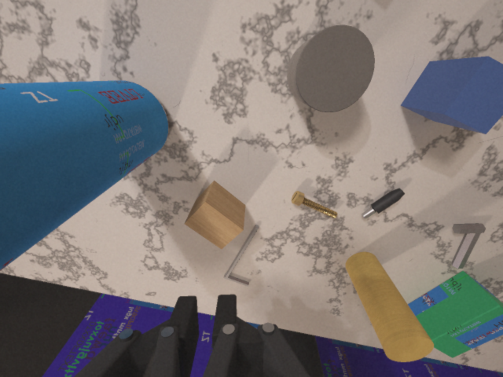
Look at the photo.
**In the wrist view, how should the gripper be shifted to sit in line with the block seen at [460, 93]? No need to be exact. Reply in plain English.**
Roughly 129 mm right and 107 mm up.

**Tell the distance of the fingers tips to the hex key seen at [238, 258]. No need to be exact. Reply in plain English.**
108 mm.

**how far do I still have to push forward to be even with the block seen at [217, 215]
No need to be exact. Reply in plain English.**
About 56 mm, forward only.

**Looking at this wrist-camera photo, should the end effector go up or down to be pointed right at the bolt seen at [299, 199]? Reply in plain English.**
The answer is up.

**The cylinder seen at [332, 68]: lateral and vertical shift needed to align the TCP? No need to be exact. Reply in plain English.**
Translate 63 mm right and 119 mm up.

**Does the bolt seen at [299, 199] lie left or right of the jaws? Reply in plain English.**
Should be right.

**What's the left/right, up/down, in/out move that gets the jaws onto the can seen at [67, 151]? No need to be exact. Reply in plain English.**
Shift 42 mm left, 79 mm up and 15 mm back.

